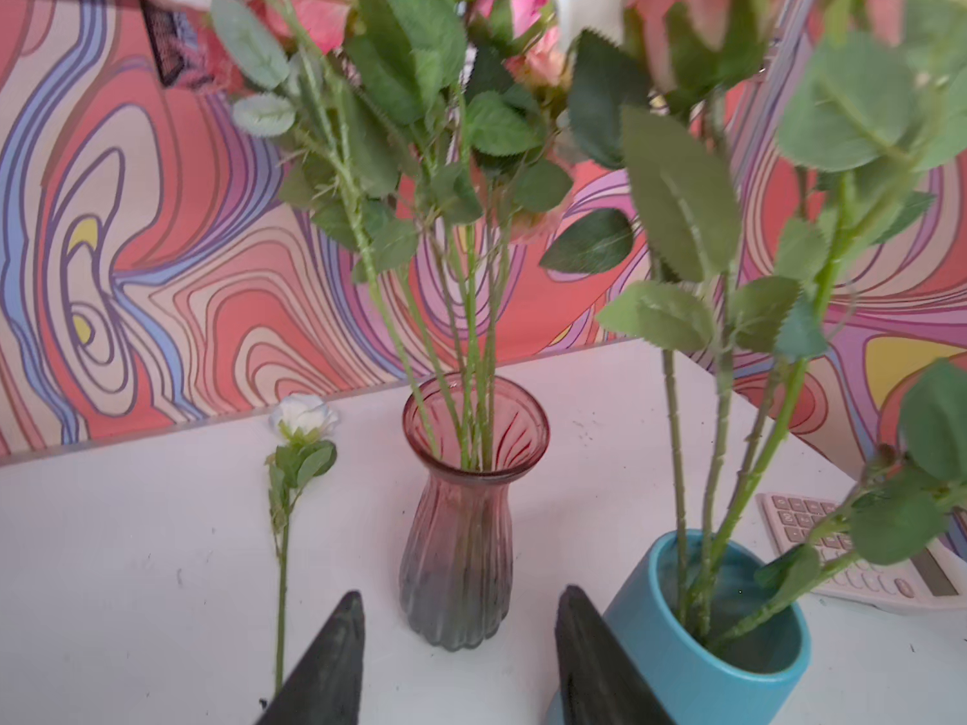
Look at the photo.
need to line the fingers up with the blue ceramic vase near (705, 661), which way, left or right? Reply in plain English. To center on the blue ceramic vase near (705, 661), the arm must translate right.
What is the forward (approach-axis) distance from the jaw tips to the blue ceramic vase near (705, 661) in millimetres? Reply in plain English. In the gripper's forward direction, the gap from the tips to the blue ceramic vase near (705, 661) measures 51 millimeters.
